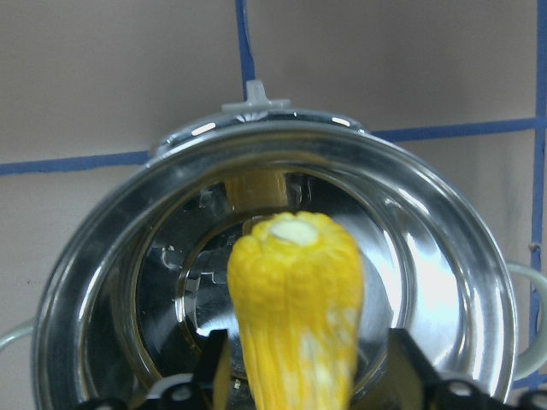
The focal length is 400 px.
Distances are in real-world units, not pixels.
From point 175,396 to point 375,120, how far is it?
255 millimetres

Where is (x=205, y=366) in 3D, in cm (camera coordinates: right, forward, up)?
(-2.4, 12.8, -5.2)

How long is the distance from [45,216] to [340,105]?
238mm

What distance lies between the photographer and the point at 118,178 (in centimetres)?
30.0

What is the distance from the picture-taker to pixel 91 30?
278 mm

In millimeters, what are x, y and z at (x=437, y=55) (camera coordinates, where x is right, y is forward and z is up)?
(120, 307, 114)

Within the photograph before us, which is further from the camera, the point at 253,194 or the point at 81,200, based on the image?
the point at 81,200

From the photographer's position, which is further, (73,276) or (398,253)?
(398,253)

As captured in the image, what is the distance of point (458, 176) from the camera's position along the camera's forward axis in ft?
1.07

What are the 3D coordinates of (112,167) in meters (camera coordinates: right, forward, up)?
(-0.125, 0.298, 0.027)

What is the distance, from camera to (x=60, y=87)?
0.927 ft

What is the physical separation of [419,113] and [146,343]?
0.26m

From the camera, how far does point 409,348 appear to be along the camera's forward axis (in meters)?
0.14

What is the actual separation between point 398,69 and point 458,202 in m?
0.15

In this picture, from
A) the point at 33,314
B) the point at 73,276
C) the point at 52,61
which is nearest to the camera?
the point at 73,276

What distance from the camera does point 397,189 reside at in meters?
0.21

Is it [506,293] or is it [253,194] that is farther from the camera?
[253,194]

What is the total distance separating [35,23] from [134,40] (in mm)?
66

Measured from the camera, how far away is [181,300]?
26.3 centimetres

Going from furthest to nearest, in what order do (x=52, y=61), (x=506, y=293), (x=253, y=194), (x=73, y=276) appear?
(x=52, y=61), (x=253, y=194), (x=506, y=293), (x=73, y=276)

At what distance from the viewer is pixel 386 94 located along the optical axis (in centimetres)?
30.8

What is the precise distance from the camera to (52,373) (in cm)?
18.1

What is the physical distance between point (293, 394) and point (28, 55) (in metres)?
0.28
